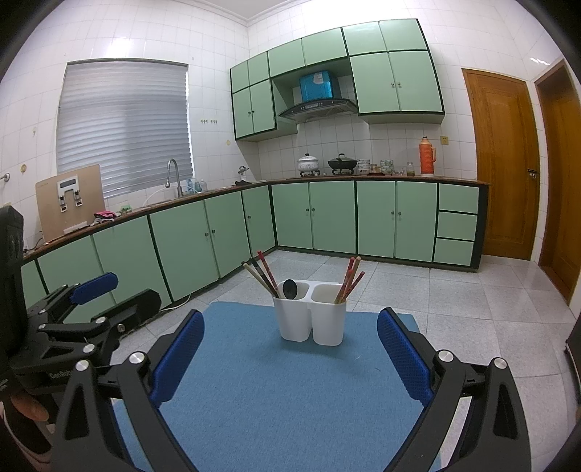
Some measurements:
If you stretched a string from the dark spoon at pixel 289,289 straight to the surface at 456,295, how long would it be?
Roughly 1.46 metres.

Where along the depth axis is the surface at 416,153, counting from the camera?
Roughly 1.88 metres.

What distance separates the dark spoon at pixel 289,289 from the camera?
Roughly 0.48 metres.

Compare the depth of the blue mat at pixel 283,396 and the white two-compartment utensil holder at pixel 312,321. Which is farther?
The white two-compartment utensil holder.

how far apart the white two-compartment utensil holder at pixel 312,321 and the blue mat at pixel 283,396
Roughly 0.16 metres.

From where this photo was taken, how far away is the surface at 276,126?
Roughly 2.17 metres.

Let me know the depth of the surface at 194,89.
Roughly 1.86 metres.

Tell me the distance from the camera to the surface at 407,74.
Roughly 1.28 metres.

